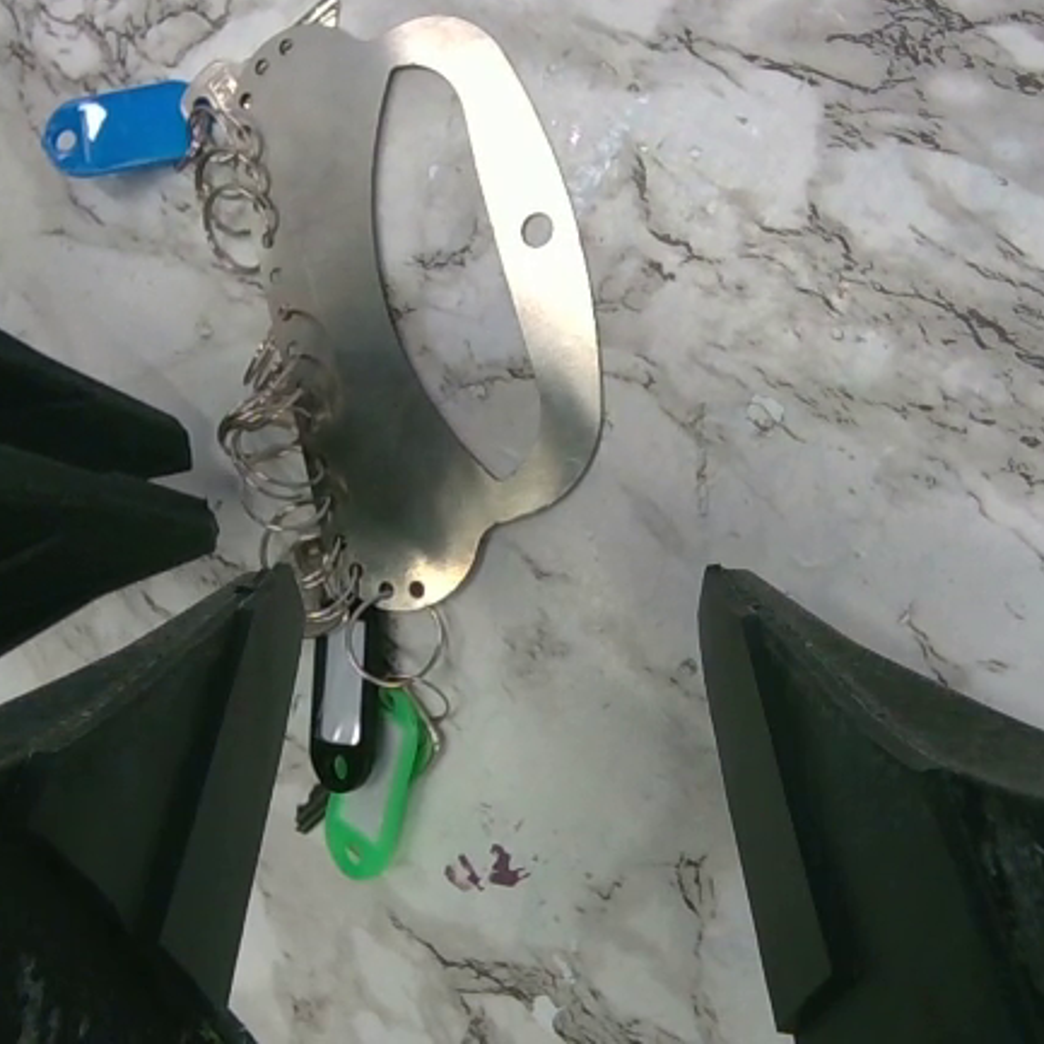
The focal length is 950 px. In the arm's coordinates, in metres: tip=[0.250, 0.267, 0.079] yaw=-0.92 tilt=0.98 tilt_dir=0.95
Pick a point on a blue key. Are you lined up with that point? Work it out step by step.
Blue key: at (124, 128)
Where the gripper would land if lowered straight down: (628, 571)
Gap right in the picture ≈ -0.135 m
Gap up in the picture ≈ 0.120 m
Picture right, in the arm's axes = (cos(yaw), sin(yaw)) = (cos(-0.92), sin(-0.92)) = (0.606, -0.796)
Picture up, in the arm's axes = (-sin(yaw), cos(yaw)) = (0.796, 0.606)
Move = gap right * picture right + gap up * picture up = -0.135 * (0.606, -0.796) + 0.120 * (0.796, 0.606) = (0.014, 0.180) m
Goal = tip + move = (0.250, 0.267) + (0.014, 0.180) = (0.264, 0.447) m
Length of the move = sqrt(0.014^2 + 0.180^2) = 0.181 m
Lined up (within 0.02 m)? 0.181 >= 0.02, so no
